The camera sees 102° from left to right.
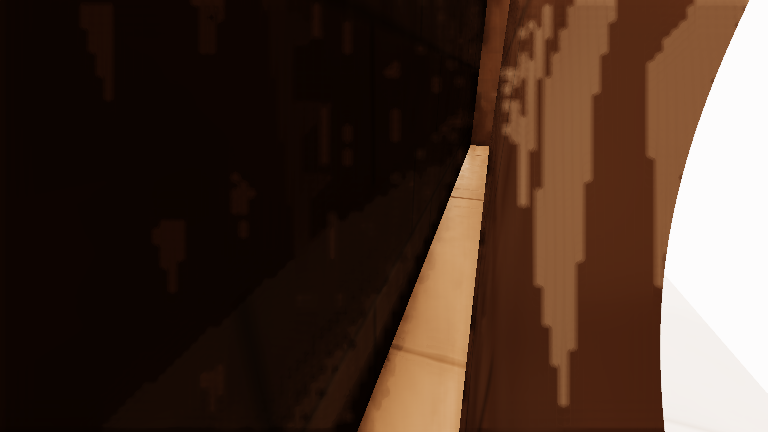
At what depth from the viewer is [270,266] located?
0.383ft

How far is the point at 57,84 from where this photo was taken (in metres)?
0.05

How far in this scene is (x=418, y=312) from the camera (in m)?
0.39

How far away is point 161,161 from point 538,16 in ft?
0.34

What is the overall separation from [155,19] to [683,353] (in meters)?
0.49

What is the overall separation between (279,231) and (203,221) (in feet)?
0.12

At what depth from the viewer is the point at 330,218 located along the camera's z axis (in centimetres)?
15.9

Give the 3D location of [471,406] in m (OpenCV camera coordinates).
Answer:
(0.040, 0.087, 0.143)

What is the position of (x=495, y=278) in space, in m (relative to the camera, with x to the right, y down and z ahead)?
(0.039, 0.022, 0.109)

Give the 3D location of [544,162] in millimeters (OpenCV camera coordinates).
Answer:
(25, -8, 48)

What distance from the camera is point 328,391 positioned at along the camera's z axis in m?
0.19

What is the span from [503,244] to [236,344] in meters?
0.09

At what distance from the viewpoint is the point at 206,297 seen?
3.54 inches

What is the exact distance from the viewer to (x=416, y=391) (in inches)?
11.45

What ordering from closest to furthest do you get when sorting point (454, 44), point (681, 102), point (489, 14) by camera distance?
point (681, 102)
point (454, 44)
point (489, 14)

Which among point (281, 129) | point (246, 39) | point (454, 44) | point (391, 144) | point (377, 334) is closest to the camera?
point (246, 39)

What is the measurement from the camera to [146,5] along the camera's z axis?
0.213ft

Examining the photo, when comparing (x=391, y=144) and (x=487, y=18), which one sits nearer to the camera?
(x=391, y=144)

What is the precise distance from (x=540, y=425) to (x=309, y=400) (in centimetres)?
16.2

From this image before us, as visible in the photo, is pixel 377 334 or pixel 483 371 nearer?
pixel 483 371

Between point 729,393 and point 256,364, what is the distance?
1.390ft

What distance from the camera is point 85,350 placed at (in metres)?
0.06

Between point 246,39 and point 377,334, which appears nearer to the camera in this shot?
point 246,39
